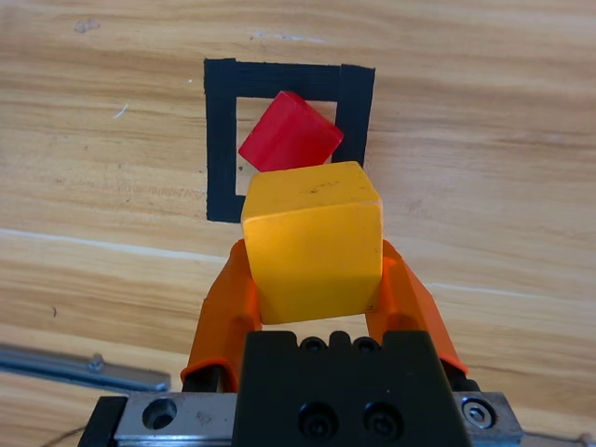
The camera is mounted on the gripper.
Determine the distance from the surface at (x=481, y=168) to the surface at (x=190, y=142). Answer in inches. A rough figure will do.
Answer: About 7 inches.
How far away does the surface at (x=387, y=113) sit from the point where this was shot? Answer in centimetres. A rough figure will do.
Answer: About 21 centimetres.
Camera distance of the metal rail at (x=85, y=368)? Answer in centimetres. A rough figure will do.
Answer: About 31 centimetres.
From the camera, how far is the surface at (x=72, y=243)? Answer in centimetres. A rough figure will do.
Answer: About 28 centimetres.
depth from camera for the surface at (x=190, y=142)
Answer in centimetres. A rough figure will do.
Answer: About 24 centimetres.
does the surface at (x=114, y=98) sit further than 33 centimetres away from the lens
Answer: No.
